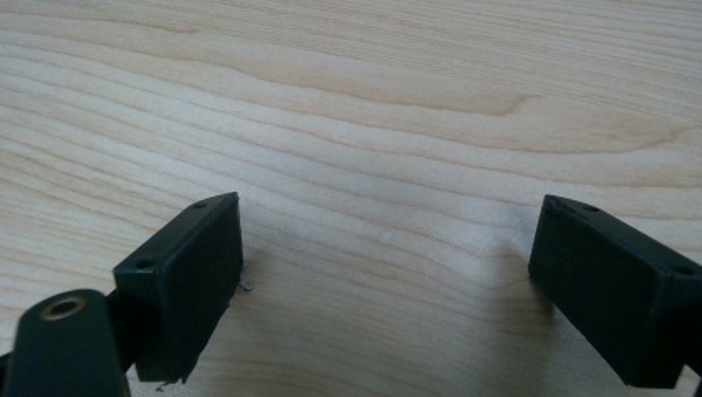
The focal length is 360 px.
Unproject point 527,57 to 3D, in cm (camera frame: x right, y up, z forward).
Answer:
(6.9, 5.5, 13.9)

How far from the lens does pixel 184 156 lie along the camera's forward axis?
120mm

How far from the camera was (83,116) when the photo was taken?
128mm

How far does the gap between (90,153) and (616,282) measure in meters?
0.150

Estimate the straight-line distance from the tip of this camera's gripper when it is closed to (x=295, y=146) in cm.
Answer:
3.7

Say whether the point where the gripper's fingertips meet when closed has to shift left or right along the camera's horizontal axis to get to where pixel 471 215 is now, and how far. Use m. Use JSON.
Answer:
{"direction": "right", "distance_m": 0.027}

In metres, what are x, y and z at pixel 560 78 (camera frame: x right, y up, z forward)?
(0.078, 0.045, 0.133)

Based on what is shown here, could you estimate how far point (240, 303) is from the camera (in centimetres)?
9.7

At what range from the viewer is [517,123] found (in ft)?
0.407

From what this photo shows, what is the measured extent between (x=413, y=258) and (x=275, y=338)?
0.043m

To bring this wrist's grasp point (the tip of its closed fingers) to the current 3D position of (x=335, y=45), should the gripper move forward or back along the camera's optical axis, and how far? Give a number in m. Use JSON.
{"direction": "forward", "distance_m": 0.031}

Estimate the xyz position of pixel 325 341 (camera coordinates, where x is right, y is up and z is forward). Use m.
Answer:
(-0.006, -0.037, 0.092)

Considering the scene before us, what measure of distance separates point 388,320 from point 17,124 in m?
0.144

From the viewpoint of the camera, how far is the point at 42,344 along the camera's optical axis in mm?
49

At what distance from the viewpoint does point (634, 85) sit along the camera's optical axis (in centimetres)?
13.2

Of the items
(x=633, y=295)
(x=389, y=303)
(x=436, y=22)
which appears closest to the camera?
(x=633, y=295)

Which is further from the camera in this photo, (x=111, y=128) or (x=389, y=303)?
(x=111, y=128)

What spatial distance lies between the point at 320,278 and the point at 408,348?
2.9 centimetres

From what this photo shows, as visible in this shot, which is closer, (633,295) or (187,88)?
(633,295)

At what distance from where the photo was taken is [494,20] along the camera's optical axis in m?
0.149

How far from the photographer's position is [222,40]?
0.146 m

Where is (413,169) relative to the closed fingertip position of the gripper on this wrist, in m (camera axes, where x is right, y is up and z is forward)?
(0.011, 0.016, 0.003)

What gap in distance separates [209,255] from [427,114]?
0.087 m

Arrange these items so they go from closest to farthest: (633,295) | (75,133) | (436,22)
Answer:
(633,295) → (75,133) → (436,22)

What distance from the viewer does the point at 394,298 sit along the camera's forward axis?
97 millimetres

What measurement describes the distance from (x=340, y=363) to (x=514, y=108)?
0.335 ft

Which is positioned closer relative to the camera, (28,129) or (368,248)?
(368,248)
